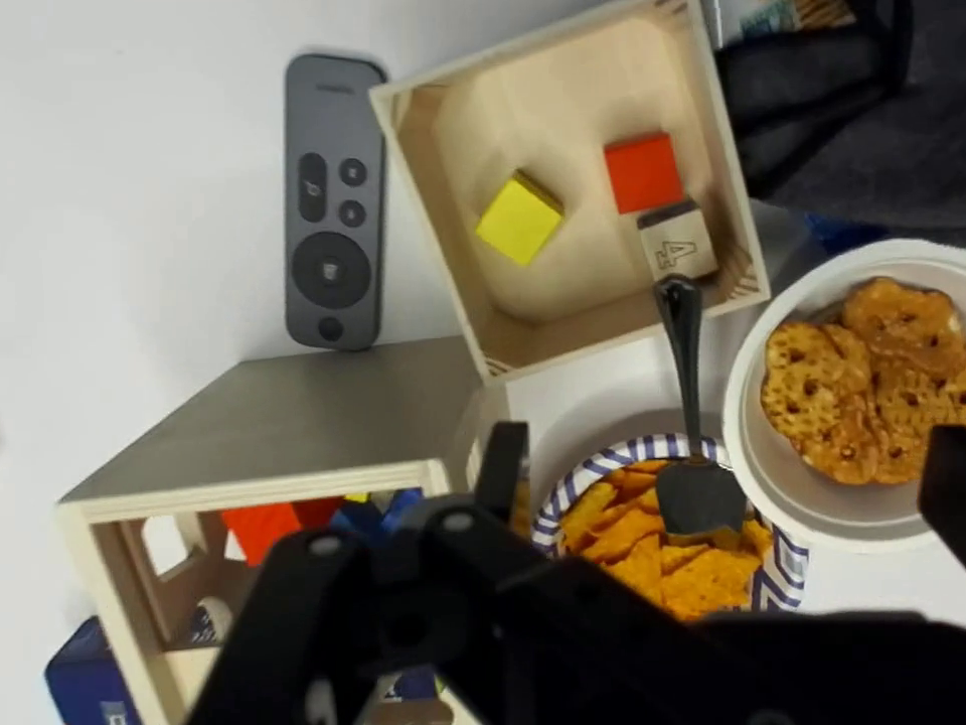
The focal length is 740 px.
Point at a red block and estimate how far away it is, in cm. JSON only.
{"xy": [643, 173], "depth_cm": 32.6}
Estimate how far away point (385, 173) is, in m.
0.36
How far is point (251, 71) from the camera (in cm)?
34.2
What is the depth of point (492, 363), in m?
0.33
